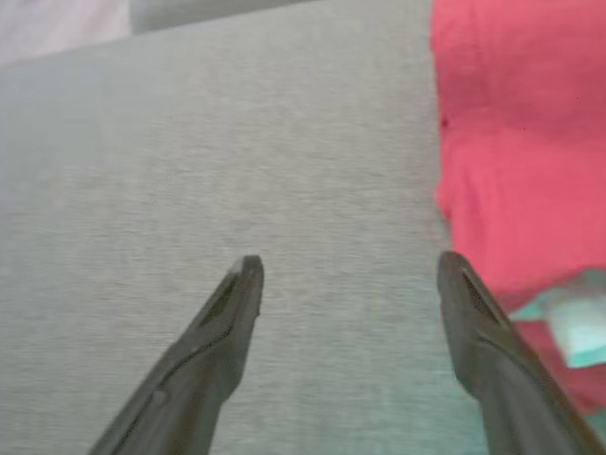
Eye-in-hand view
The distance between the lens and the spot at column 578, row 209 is 11.6 cm.
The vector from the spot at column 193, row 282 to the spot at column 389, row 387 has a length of 9.0 cm.
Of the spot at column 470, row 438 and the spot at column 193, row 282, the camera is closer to the spot at column 470, row 438.
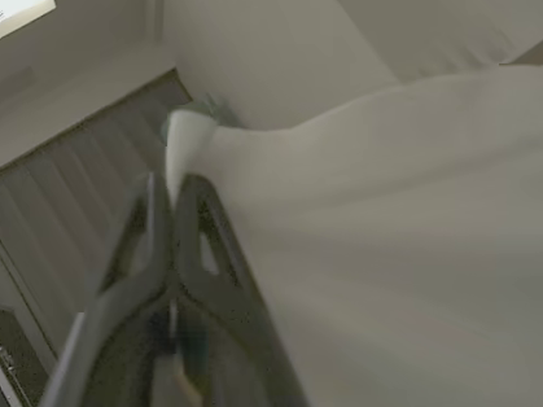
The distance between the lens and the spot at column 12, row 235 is 336.2 cm.
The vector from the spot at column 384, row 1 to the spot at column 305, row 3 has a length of 27.1 cm.
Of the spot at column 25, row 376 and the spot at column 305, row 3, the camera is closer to the spot at column 305, row 3.
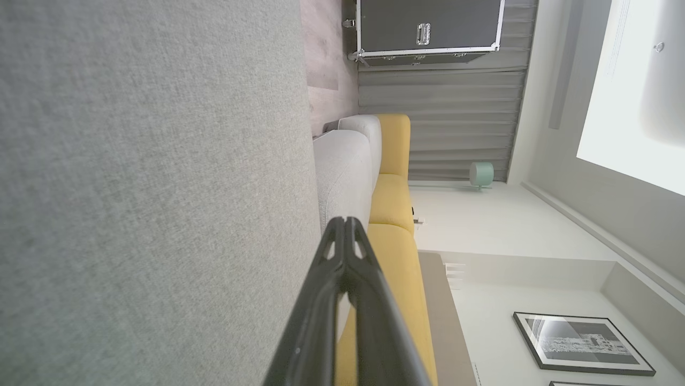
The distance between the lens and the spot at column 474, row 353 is 148.3 cm.
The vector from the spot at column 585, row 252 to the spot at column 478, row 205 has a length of 105.3 cm.
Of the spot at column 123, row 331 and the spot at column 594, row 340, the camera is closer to the spot at column 123, row 331.
